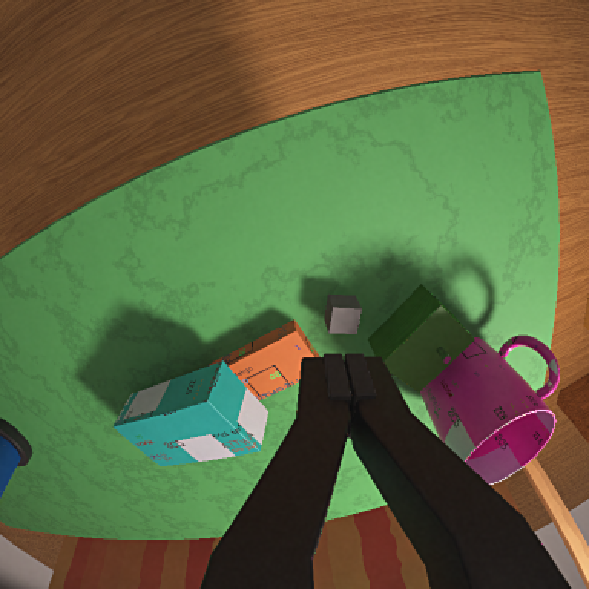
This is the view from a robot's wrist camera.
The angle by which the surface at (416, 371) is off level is 0 deg.
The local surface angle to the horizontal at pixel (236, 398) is 79 deg.
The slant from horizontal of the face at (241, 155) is 0 deg.
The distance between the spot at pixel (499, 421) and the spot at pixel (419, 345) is 8.6 cm.
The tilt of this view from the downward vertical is 26 deg.
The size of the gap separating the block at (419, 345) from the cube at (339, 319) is 2.5 cm.
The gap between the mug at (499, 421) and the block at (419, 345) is 1.2 cm.
